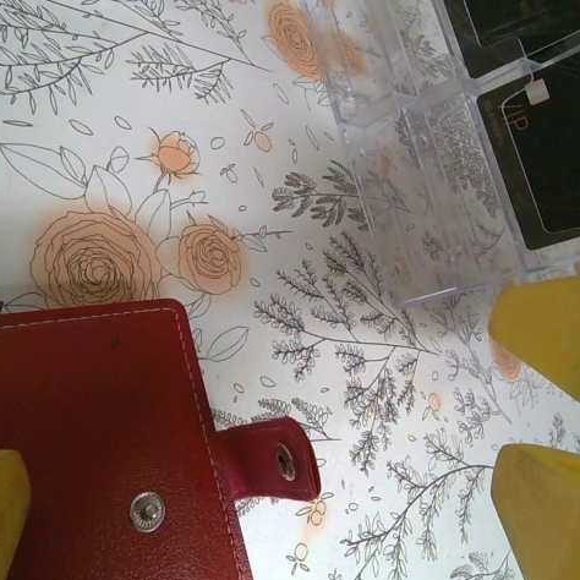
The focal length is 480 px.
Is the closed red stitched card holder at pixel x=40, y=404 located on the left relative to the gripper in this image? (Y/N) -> Y
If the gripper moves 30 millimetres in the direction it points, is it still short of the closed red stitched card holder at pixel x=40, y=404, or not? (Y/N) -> N
